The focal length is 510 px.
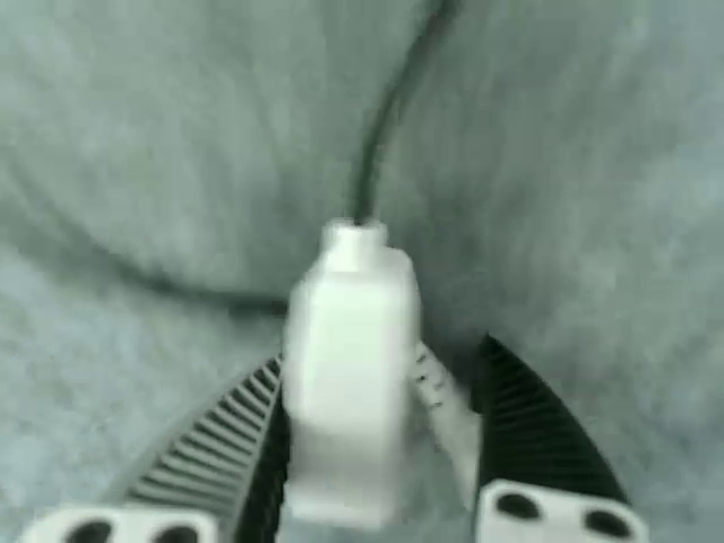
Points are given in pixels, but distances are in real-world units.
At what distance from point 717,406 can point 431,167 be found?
0.091 metres

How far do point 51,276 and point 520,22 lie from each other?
109 millimetres

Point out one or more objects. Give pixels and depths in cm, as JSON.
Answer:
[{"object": "grey mat", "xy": [137, 170], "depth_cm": 10.5}, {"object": "white plug", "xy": [352, 362], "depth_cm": 9.6}]

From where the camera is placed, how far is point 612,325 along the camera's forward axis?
4.53 inches

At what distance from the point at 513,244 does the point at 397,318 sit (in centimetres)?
3.3

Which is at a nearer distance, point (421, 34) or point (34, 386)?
point (421, 34)

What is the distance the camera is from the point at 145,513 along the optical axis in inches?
2.81

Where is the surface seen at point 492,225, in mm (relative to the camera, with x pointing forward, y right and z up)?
(108, 30, 9)

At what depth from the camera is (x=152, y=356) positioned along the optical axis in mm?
118

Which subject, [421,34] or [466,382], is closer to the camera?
[421,34]

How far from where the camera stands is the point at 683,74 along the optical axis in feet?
0.325

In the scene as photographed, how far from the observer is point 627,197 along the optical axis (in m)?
0.107

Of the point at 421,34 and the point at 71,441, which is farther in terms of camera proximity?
the point at 71,441

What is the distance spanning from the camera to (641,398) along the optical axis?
121 millimetres

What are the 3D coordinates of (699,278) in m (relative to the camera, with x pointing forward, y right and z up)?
(0.112, 0.076, -0.003)

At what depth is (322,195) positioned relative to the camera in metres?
0.106

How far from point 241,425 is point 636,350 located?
88mm

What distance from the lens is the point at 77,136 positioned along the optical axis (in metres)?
0.103
